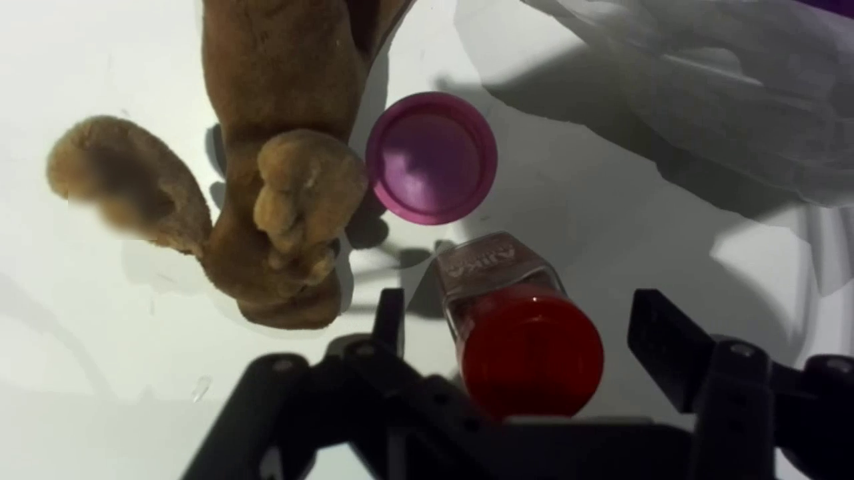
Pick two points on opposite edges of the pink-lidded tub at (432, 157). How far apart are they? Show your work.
True size ≈ 5.0 cm
Edge pixels: (421, 93), (443, 224)
Apparent size = √((443 − 421)² + (224 − 93)²) = 133 px
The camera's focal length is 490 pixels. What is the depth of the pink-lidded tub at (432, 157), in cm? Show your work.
Depth = focal length × true size / apparent size = 490 × 5.0 / 133 = 18.4 cm
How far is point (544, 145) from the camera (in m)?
0.24
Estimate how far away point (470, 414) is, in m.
0.09
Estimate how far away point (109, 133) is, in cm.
15.7
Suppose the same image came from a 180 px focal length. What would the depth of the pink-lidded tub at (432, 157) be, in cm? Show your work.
Depth = focal length × true size / apparent size = 180 × 5.0 / 133 = 6.8 cm
